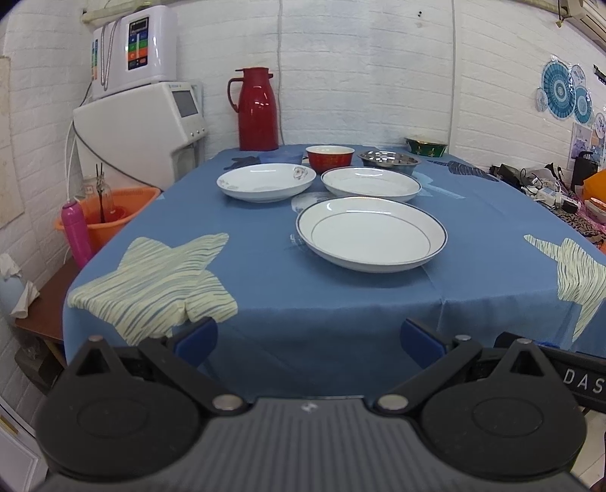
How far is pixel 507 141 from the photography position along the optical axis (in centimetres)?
98.9

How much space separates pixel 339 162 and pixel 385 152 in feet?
0.468

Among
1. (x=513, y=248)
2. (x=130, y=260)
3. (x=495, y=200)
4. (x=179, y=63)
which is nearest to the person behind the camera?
(x=130, y=260)

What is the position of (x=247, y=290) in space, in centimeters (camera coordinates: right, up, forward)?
(-6.4, -3.7, 26.6)

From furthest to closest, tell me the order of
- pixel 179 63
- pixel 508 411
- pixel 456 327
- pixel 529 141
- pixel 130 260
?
pixel 529 141, pixel 179 63, pixel 130 260, pixel 456 327, pixel 508 411

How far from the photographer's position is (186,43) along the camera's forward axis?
756mm

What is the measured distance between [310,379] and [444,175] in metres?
0.618

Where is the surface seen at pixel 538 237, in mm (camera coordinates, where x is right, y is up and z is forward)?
(384, 25, 371)

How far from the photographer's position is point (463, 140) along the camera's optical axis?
99.6 centimetres

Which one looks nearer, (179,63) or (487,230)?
(487,230)

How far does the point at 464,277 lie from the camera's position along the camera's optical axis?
0.918 ft

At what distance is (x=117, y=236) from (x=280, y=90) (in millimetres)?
787

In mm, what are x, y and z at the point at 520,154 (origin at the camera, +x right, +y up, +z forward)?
(977, 462, 1016)

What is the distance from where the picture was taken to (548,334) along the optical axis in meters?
0.274

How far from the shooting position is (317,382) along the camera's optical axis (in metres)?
0.265

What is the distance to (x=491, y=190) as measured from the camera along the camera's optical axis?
57.7 cm

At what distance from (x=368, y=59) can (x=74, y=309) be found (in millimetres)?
1085

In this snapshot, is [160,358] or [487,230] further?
[487,230]

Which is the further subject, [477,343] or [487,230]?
[487,230]

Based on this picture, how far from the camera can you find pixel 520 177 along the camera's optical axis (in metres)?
0.899

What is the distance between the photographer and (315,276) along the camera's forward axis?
28.7 centimetres

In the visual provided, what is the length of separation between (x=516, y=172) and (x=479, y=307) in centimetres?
103.4

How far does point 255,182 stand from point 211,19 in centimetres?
78.1
